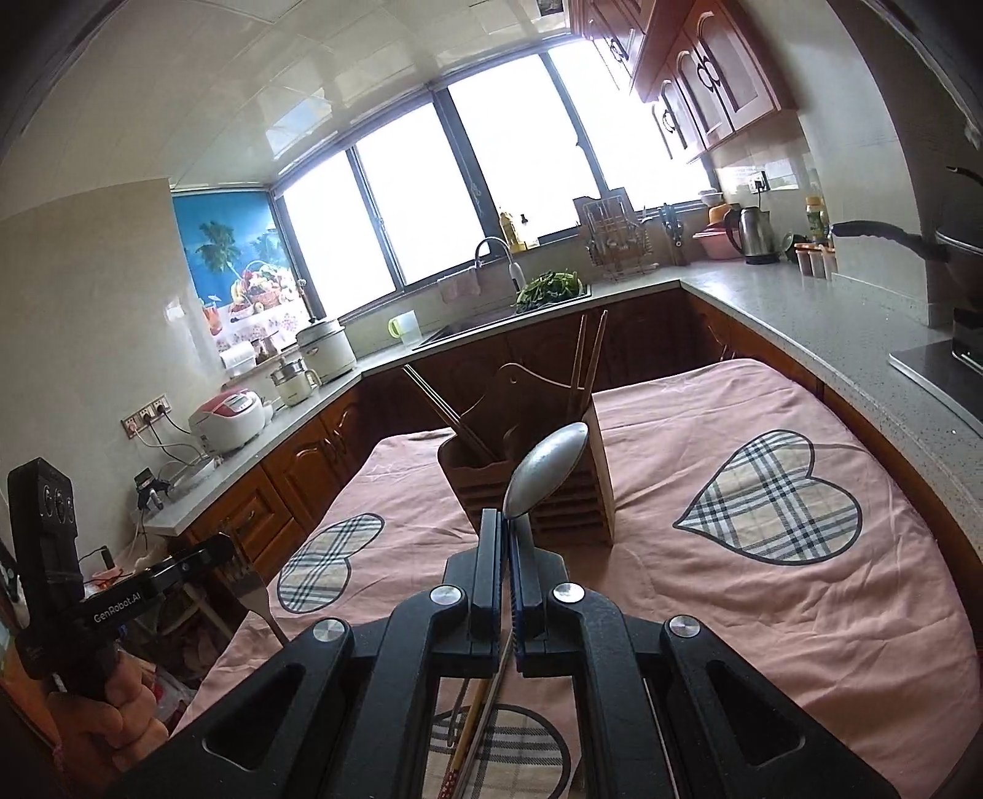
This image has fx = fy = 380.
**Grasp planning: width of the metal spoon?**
Roughly 15 mm

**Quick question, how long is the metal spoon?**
Roughly 38 mm

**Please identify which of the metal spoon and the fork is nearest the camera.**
The metal spoon

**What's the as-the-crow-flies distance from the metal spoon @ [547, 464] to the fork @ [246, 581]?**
Roughly 199 mm

